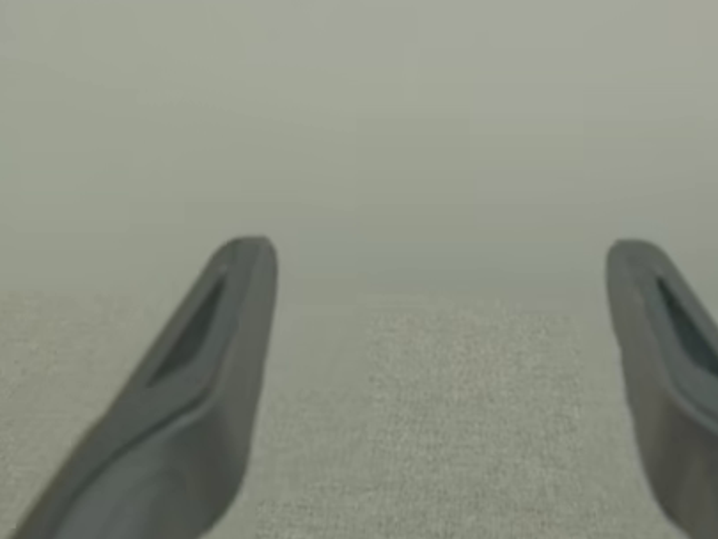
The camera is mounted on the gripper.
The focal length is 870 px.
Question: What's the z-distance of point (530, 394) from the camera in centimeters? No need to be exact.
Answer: About 38 centimeters

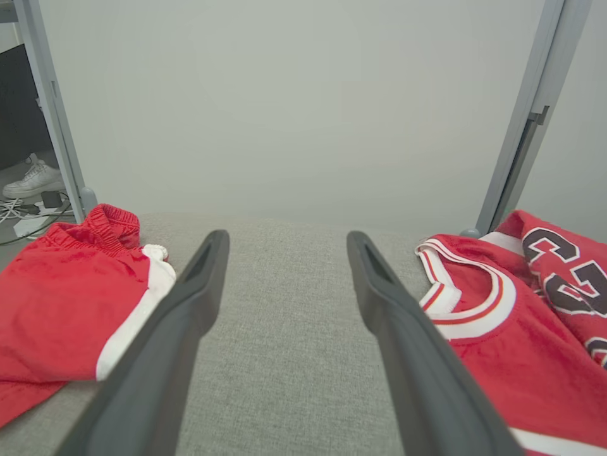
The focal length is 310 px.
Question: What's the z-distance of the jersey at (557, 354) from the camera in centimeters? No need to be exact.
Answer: About 21 centimeters

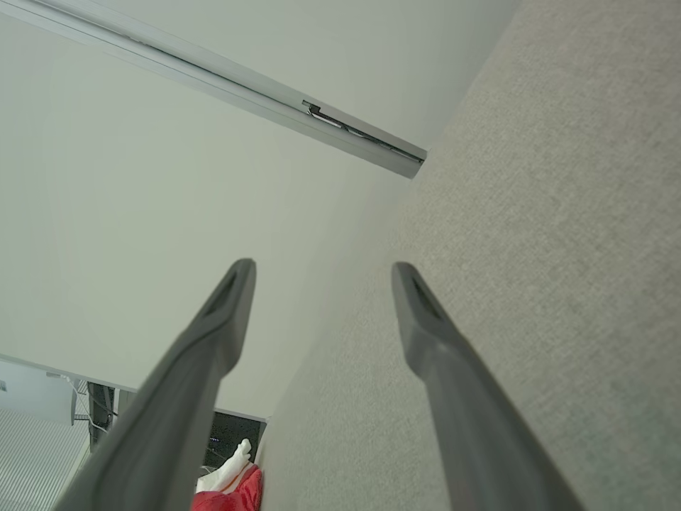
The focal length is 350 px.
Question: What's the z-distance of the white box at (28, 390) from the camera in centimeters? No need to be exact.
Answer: About 137 centimeters

